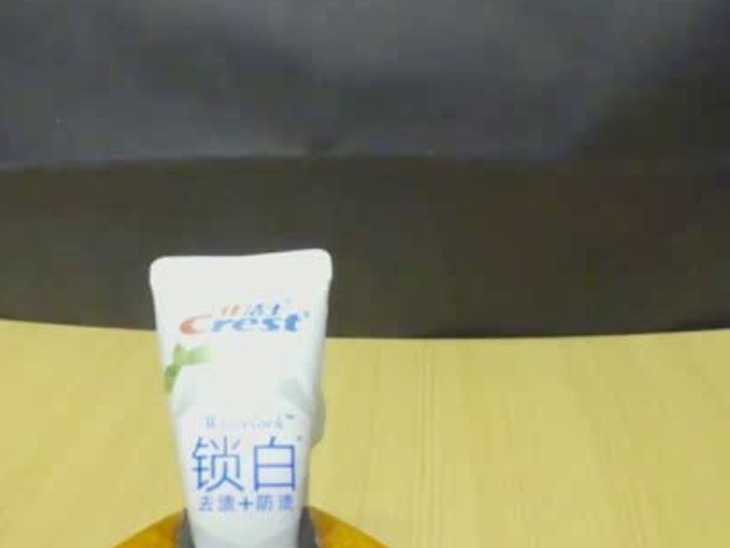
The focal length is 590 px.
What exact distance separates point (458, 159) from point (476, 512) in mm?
284

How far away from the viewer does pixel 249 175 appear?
0.45 m

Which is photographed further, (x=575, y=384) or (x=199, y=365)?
(x=575, y=384)

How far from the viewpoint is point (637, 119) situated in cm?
41.1

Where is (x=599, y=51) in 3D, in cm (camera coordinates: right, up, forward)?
(18.7, 18.8, 38.9)

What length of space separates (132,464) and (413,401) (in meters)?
0.20

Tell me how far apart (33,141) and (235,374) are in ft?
1.42

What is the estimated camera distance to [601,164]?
0.43m

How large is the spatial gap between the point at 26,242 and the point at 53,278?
4.8cm

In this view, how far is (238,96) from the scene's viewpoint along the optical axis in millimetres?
418

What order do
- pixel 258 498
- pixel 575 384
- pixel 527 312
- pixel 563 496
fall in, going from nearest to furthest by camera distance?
pixel 258 498 → pixel 563 496 → pixel 575 384 → pixel 527 312

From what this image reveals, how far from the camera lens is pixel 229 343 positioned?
0.423 feet

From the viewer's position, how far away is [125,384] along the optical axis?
406mm

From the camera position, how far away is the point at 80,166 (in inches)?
17.50

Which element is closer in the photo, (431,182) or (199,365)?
(199,365)

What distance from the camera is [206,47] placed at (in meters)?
0.40

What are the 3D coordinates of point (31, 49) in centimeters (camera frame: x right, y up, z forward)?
(-27.9, 22.3, 40.3)

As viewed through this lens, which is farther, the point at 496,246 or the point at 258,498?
the point at 496,246

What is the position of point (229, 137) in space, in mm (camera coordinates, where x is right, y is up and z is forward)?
(-103, 121, 432)

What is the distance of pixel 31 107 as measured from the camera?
0.42 m

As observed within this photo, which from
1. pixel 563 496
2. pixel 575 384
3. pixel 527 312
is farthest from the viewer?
pixel 527 312

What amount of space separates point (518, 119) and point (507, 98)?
2.0 cm

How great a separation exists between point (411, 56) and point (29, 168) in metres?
0.35
